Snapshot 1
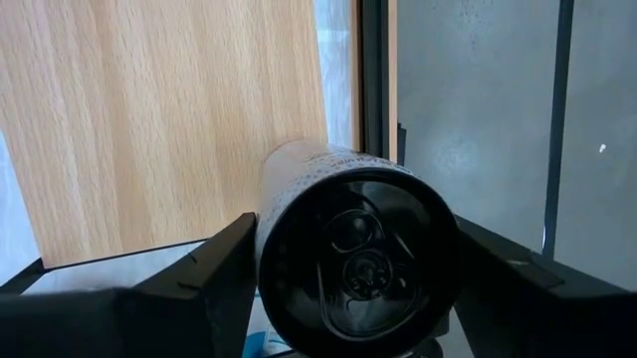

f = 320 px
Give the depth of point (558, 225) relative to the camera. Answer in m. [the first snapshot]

1.51

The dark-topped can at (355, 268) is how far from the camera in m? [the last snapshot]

0.09

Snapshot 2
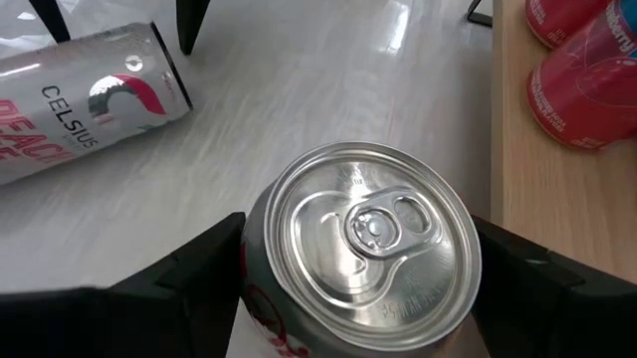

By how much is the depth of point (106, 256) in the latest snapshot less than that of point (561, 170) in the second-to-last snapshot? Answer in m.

1.27

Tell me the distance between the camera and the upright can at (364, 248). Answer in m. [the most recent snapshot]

0.07

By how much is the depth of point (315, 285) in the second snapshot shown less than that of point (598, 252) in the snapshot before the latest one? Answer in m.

1.55

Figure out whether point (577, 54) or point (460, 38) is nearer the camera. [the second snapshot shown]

point (577, 54)

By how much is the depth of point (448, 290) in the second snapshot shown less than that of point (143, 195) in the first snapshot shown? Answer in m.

0.14

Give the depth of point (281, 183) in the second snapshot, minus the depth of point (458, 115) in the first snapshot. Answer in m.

-1.18

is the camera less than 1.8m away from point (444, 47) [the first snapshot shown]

yep

